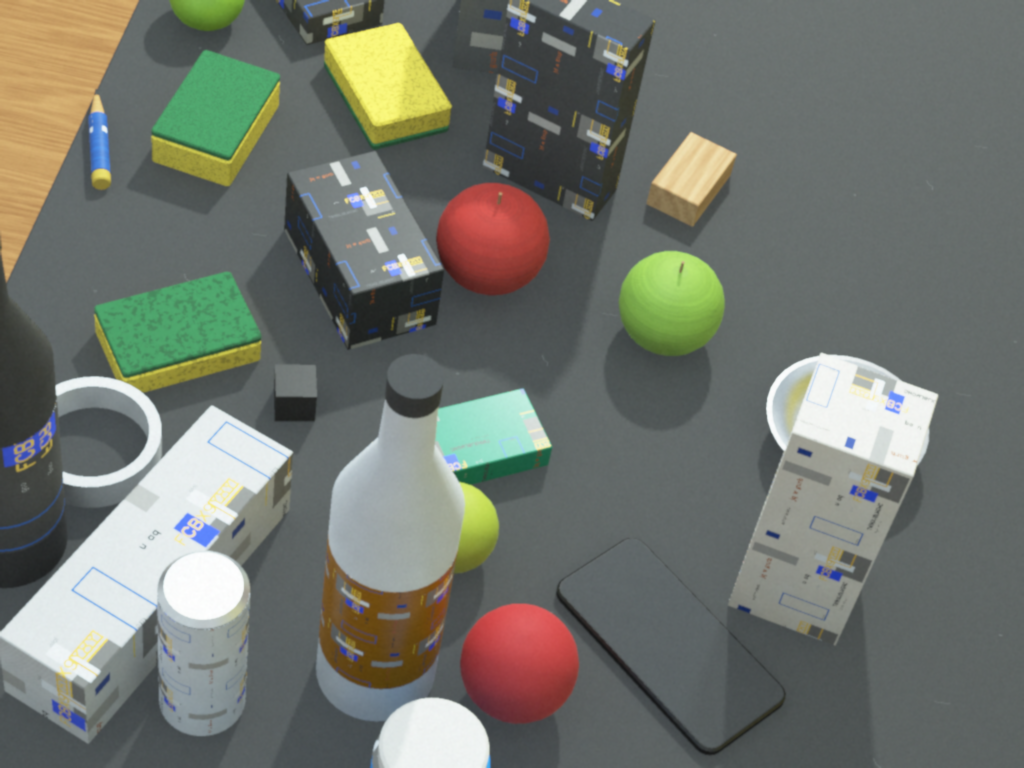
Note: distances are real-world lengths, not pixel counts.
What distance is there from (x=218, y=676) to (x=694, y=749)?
1.014 feet

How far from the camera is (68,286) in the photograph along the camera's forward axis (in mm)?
1503

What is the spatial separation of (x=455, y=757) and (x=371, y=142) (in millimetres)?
595

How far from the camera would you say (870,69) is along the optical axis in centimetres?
175.2

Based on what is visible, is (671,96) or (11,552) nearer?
(11,552)

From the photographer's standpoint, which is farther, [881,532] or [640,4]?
[640,4]

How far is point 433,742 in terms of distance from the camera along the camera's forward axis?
119.0cm

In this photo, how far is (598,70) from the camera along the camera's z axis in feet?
4.91

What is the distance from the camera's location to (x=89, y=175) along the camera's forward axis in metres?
1.57

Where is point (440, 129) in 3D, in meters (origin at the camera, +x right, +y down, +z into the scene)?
(-0.056, -0.199, 1.639)

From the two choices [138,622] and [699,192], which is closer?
[138,622]

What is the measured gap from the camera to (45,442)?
125.4 cm

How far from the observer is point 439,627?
126.6 cm

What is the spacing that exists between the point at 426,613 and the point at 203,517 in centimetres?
17.3

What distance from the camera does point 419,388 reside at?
1.10 m

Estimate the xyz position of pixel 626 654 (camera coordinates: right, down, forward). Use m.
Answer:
(0.074, 0.175, 1.359)

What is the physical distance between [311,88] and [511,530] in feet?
1.44
